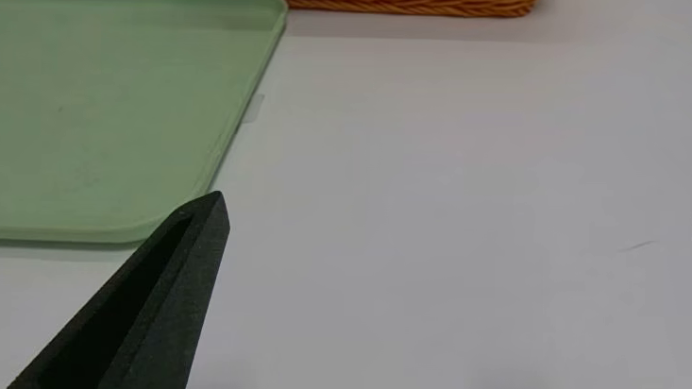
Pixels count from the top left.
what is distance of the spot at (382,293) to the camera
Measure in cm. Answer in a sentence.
The camera is 24.0 centimetres from the spot at (382,293).
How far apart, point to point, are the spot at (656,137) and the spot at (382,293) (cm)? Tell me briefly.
Roughly 18.3 centimetres in a straight line.
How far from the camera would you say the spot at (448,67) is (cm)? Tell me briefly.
38.5 centimetres or so.
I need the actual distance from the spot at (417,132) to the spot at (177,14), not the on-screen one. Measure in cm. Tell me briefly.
Best guess: 22.7 centimetres.
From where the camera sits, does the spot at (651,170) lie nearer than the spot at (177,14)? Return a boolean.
True
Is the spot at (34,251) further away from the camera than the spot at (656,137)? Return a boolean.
False
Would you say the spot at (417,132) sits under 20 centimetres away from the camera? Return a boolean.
False
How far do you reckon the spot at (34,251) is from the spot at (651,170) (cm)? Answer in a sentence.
It's about 28.6 centimetres.
